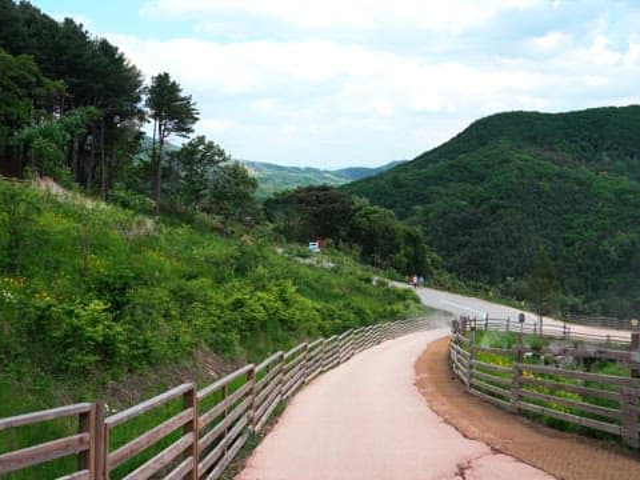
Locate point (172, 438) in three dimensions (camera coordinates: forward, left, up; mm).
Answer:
(8645, 1707, -2300)

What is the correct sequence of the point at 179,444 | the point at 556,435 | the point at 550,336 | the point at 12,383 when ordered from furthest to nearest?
1. the point at 550,336
2. the point at 556,435
3. the point at 12,383
4. the point at 179,444

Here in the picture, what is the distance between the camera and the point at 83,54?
57.8 m

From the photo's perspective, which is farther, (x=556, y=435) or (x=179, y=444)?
(x=556, y=435)

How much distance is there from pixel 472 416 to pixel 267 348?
750 centimetres

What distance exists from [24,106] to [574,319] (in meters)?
50.5

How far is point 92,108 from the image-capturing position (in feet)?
176

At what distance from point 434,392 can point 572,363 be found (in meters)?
10.5

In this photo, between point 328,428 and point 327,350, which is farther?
point 327,350

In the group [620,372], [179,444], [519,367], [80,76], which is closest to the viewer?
[179,444]

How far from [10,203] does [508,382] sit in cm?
1112

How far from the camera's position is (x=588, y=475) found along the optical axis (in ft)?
26.9

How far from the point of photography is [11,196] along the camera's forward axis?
1640 centimetres

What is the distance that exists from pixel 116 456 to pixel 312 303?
26198 mm

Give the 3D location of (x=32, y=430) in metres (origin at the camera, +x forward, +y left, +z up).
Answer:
(7.25, 2.77, -1.84)

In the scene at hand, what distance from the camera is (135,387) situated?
34.9ft

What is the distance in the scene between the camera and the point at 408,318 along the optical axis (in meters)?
51.7

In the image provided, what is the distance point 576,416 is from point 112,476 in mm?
6729

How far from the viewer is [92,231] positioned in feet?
64.8

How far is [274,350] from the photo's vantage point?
19477 mm

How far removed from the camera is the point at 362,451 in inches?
381

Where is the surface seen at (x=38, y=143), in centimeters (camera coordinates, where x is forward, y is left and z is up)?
(4436, 1665, 571)

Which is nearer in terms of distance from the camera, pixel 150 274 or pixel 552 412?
pixel 552 412
